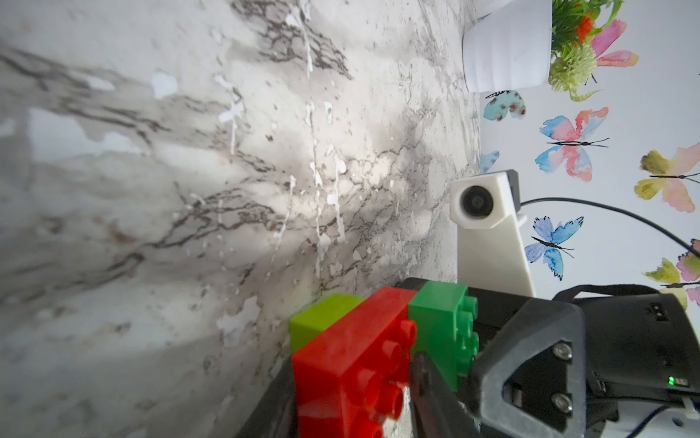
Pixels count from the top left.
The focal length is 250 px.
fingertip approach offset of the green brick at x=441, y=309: 0.4 inches
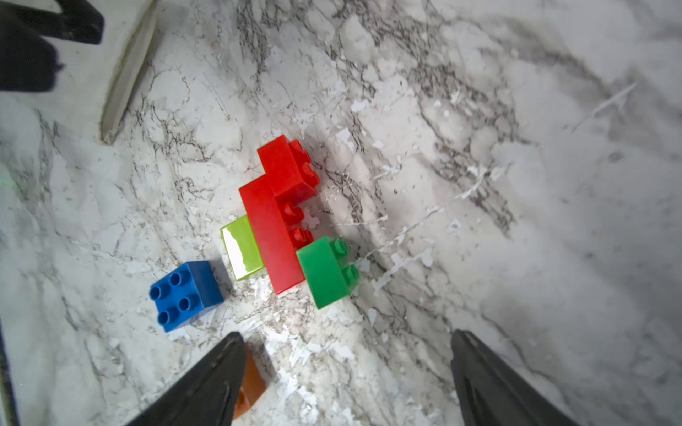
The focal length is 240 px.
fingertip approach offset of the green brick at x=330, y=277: 1.4 inches
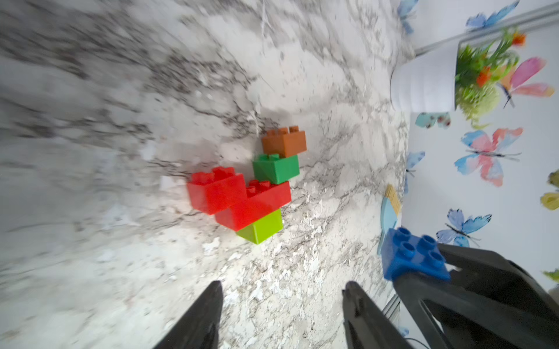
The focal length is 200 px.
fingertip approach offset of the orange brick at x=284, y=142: 4.2 inches
